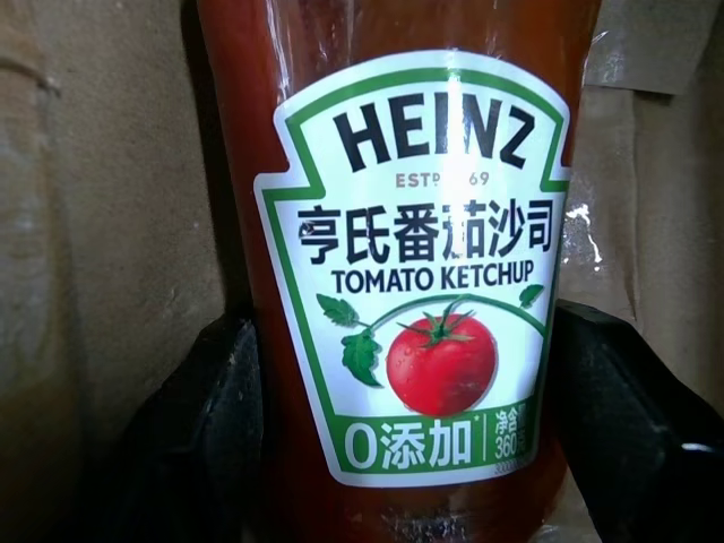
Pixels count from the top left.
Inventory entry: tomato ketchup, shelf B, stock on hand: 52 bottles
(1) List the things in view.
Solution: Ketchup bottle, black gripper fingers, brown cardboard, clear tape
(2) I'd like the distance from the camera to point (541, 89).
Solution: 2.7 inches.
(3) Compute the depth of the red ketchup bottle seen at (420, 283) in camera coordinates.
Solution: 2.7 inches.
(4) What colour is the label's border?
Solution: Green and white
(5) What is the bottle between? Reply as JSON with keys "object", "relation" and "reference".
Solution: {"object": "bottle", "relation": "between", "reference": "black gripper fingers"}
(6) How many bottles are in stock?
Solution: There are 52 bottles in stock.
